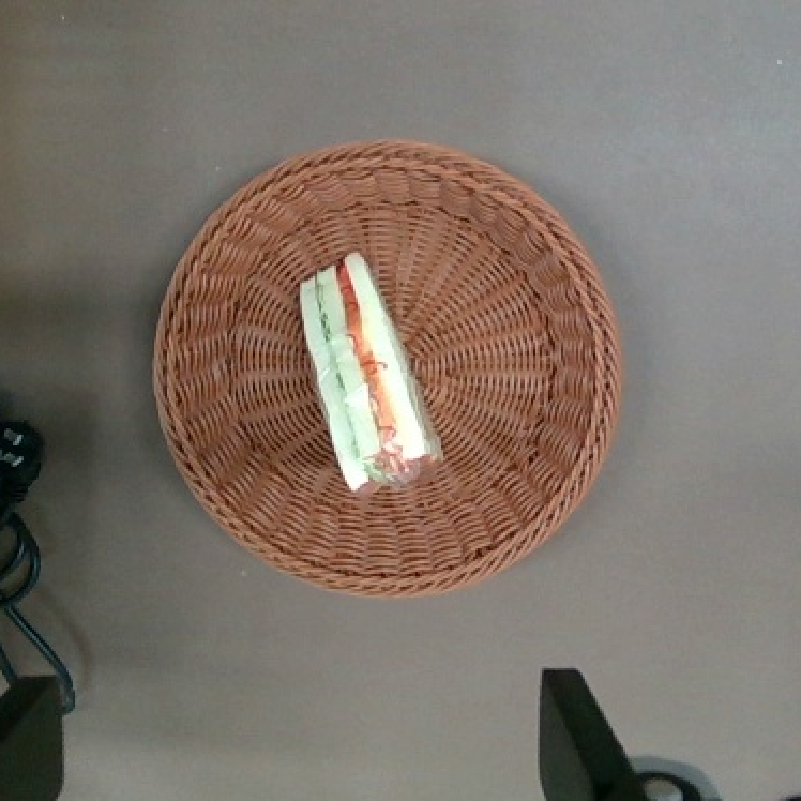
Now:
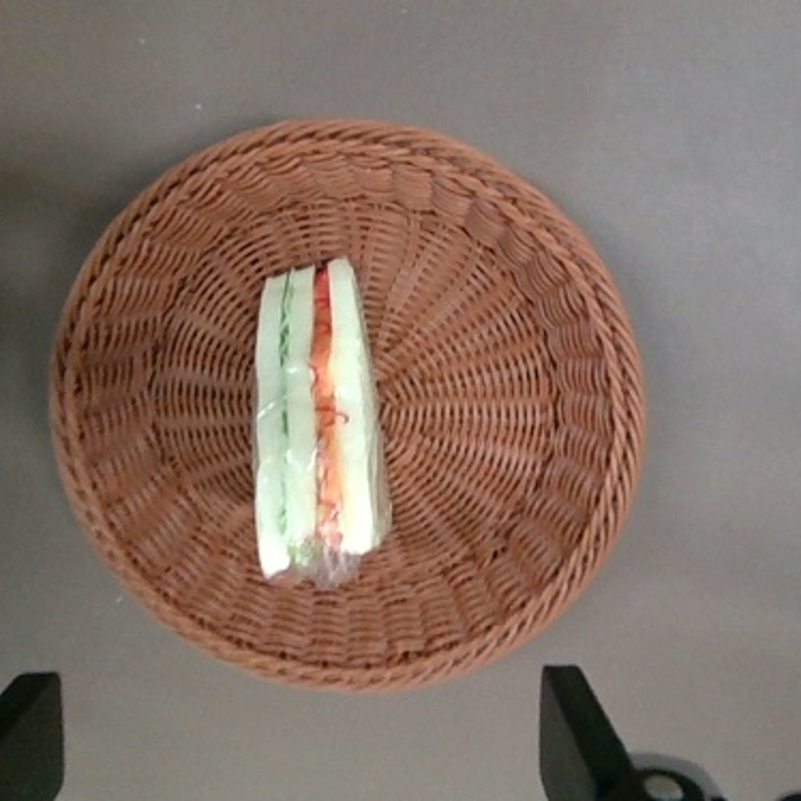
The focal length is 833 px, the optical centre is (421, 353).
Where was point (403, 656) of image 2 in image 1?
[477, 553]
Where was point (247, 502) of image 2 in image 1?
[326, 463]
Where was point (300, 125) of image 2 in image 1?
[299, 159]
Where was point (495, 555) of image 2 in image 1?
[531, 459]
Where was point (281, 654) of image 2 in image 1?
[381, 574]
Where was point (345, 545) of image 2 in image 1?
[406, 453]
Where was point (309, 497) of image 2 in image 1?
[370, 426]
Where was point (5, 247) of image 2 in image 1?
[96, 313]
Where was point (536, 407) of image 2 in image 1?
[532, 334]
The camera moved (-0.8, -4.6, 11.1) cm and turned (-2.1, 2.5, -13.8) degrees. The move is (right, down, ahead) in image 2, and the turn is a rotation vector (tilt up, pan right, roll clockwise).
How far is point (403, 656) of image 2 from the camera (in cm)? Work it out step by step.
Same point in image 1: (477, 553)
Lens distortion: small
With the camera's turn undone = (477, 553) rotated by (2.1, -2.5, 13.8) degrees = (395, 524)
Shift in y = 524 - 656 = -132 px
Pixels from centre = 524 - 353 = 171 px
Depth = (focal length * move down - pixels from centre * move ahead) / shift = (833 * (-4.6) - 171 * 11.1) / (-132) = (-3831.8 - 1898.1) / (-132) = -5729.9 / (-132) = 43.4 cm
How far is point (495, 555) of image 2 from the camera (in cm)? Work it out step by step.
Same point in image 1: (531, 459)
Lens distortion: small
With the camera's turn undone = (531, 459) rotated by (2.1, -2.5, 13.8) degrees = (470, 447)
Shift in y = 447 - 555 = -108 px
Pixels from centre = 447 - 353 = 94 px
Depth = (focal length * move down - pixels from centre * move ahead) / shift = (833 * (-4.6) - 94 * 11.1) / (-108) = (-3831.8 - 1043.4) / (-108) = -4875.2 / (-108) = 45.1 cm
